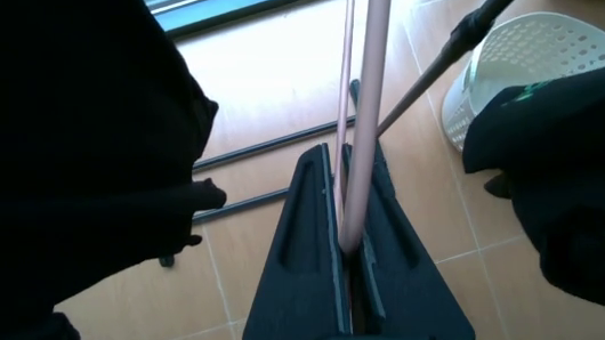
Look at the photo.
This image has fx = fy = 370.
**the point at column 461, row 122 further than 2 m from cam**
no

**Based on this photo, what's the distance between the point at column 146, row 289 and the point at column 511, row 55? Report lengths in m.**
about 1.38 m

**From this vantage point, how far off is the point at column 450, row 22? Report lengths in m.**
about 1.22 m

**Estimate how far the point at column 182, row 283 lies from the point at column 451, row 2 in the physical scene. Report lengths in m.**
about 1.28 m

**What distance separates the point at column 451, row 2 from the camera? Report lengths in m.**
about 1.23 m

